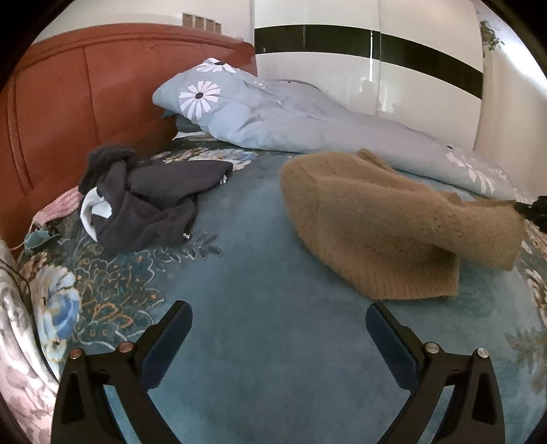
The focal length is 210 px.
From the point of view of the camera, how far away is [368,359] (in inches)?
5.80

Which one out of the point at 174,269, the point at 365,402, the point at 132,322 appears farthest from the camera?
the point at 174,269

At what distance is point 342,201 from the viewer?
0.187m

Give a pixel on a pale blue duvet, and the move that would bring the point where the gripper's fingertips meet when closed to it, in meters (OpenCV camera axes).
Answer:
(308, 126), offset (0.096, -0.379, 0.435)

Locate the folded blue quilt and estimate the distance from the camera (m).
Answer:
[291,116], 0.639 m

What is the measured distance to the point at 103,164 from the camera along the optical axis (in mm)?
279

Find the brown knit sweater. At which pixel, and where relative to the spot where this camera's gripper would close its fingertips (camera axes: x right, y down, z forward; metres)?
(376, 222), offset (0.090, -0.051, 0.044)

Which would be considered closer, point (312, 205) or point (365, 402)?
point (365, 402)

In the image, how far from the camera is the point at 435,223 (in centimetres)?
14.2

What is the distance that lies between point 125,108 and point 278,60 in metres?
1.413

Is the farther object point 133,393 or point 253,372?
point 253,372

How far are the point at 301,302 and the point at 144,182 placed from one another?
299mm

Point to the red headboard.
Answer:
[85,102]

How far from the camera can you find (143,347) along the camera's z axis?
0.062m

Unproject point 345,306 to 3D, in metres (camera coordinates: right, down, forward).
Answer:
(0.068, 0.064, 0.192)

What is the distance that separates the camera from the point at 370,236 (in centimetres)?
18.5

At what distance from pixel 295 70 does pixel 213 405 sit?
6.271ft

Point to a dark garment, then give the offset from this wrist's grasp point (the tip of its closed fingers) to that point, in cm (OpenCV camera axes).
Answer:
(150, 202), offset (-19.5, -9.5, 15.2)

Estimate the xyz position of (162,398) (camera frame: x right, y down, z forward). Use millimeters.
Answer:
(-93, 128, 117)

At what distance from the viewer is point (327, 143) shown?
0.511 m

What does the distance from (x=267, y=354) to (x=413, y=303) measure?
0.527 ft

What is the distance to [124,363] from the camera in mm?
50
